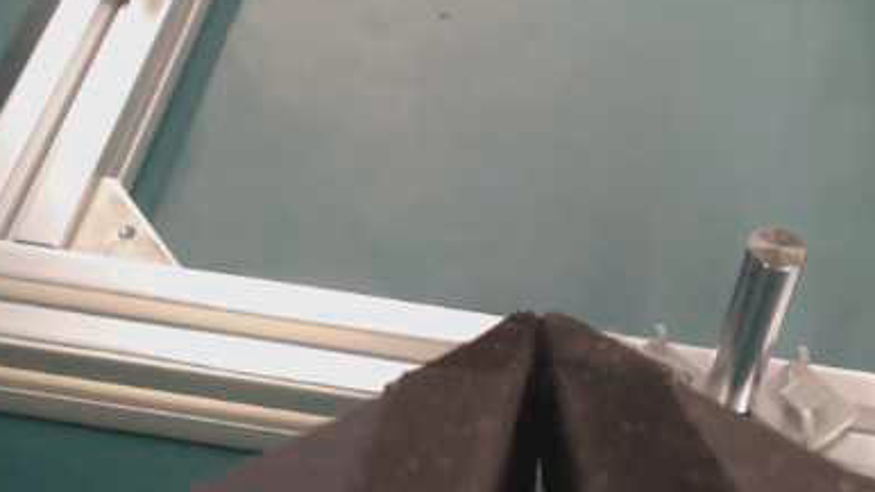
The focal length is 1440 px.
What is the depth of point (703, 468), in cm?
9.8
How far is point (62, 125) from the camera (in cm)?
39.2
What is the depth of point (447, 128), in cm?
42.9
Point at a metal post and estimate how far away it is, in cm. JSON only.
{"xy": [776, 255], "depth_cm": 30.4}
